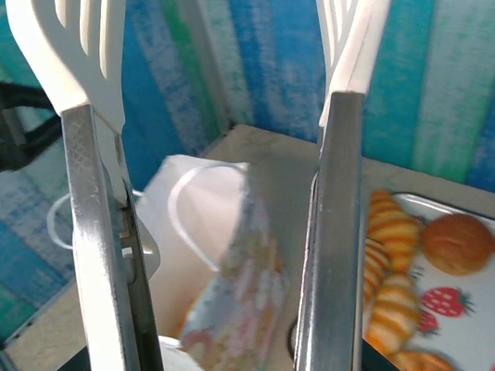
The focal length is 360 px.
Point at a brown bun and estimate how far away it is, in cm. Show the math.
Position in the image: (458, 243)
Endpoints: (436, 266), (480, 222)
Size in the image = √((480 − 436)² + (266 − 222)²) = 62 px
Actual size ≈ 8.8 cm
Distance = focal length × actual size / size in the image = 360 × 8.8 / 62 = 51.1 cm
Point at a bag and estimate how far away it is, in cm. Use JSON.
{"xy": [217, 283], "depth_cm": 32.1}
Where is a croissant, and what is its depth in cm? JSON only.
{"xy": [394, 319], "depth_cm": 47.4}
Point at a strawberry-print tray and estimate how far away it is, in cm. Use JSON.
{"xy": [468, 324], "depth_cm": 47.7}
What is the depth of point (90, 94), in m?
0.076
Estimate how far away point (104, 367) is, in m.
0.067
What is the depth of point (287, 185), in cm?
73.8
